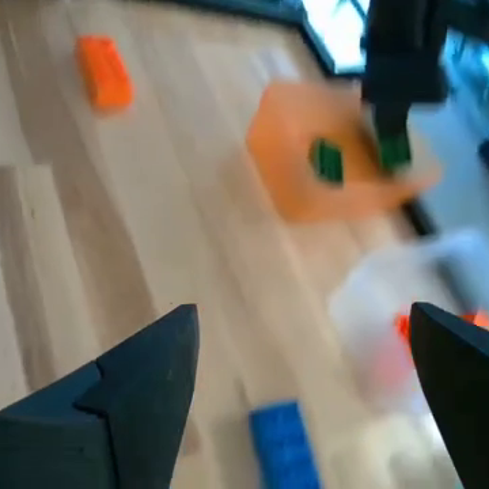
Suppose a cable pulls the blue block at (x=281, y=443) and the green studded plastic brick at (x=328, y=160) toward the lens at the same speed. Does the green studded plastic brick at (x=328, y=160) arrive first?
No.
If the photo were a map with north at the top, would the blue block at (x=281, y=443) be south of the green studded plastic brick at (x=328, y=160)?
Yes.
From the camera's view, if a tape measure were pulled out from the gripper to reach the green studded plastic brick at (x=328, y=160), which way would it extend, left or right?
Right.
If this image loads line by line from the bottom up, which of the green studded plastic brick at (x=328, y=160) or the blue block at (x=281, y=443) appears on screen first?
The blue block.
